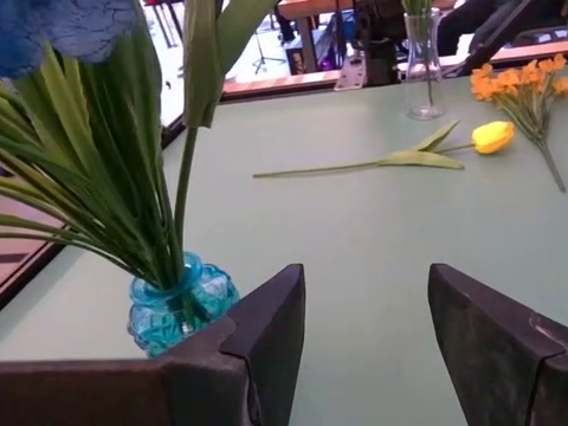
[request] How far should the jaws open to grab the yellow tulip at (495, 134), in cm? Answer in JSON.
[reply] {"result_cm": 4.7}
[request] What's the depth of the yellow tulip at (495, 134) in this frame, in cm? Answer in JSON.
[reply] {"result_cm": 44.7}
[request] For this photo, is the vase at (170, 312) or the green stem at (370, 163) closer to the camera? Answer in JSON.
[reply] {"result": "vase"}
